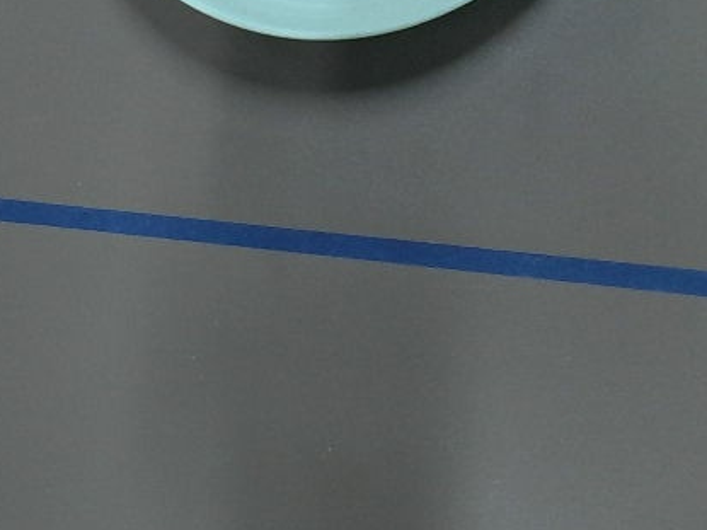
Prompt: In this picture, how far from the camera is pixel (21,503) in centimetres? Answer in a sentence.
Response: It's 34.4 cm away.

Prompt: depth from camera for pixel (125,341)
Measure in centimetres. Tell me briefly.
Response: Somewhere near 34.0 cm.

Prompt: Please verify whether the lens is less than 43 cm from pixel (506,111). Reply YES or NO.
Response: YES

